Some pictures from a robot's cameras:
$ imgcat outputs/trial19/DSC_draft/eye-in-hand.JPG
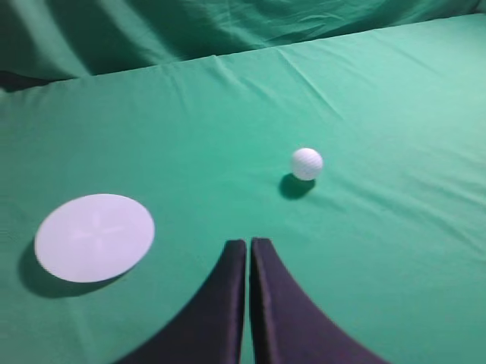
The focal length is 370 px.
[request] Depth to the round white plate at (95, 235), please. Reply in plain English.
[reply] The depth is 40.3 cm.
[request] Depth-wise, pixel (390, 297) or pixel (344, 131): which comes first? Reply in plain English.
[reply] The closer one is pixel (390, 297).
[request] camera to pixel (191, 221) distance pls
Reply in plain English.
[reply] 42.3 cm or so.
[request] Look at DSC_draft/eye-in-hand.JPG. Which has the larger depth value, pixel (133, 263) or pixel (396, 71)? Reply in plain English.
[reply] Pixel (396, 71) is farther.
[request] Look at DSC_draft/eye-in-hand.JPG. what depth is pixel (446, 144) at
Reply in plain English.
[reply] 51.8 cm from the camera.
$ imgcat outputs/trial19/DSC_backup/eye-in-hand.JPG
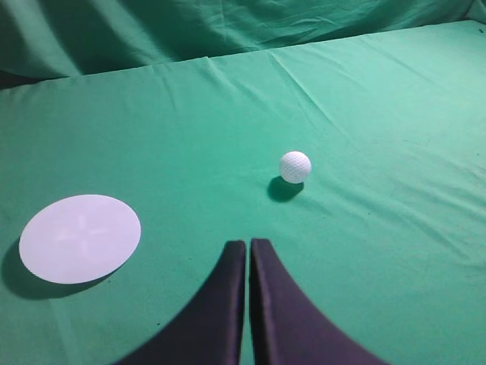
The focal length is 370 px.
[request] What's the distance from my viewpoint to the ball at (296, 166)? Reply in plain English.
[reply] The ball at (296, 166) sits about 44.2 cm away.
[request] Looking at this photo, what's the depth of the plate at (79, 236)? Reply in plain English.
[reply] About 40.0 cm from the camera.
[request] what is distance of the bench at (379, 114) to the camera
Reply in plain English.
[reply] 59.6 cm from the camera.
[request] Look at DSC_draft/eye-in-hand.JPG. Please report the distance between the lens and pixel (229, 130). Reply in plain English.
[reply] It's 56.1 cm away.
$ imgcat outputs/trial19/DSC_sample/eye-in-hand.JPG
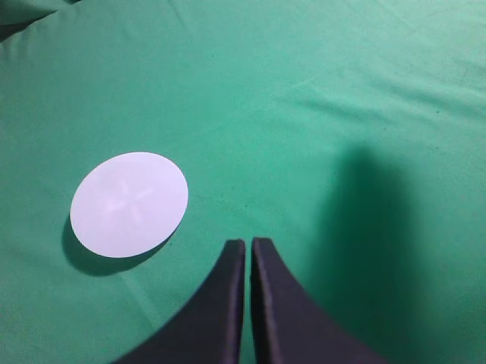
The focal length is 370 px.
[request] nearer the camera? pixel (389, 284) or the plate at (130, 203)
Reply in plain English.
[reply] That's pixel (389, 284).
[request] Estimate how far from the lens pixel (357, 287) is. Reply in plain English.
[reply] Looks like 30.3 cm.
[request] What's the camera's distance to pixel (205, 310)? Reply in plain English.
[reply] 7.8 cm or so.
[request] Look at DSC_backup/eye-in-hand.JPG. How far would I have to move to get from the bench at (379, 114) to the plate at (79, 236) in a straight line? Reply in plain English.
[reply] Roughly 46.6 cm.
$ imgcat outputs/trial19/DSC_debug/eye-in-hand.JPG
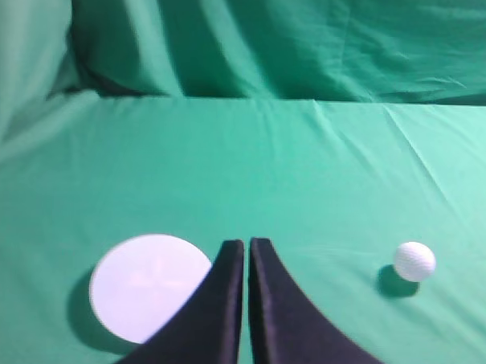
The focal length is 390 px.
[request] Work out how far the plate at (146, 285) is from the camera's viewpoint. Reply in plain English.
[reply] Depth: 38.6 cm.
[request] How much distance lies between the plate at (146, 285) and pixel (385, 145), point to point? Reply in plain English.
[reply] My estimate is 43.0 cm.
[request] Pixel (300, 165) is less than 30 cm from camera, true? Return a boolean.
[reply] False
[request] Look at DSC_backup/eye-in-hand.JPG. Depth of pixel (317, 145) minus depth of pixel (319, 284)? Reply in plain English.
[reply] The gap is 17.2 cm.
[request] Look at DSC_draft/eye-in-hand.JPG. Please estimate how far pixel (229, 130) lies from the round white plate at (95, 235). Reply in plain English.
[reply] Roughly 24.7 cm in a straight line.
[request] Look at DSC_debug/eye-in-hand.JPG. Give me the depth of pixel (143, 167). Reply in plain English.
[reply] I'd estimate 53.8 cm.
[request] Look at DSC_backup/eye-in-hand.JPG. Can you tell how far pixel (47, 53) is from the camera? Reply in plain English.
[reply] I'd say 65.9 cm.
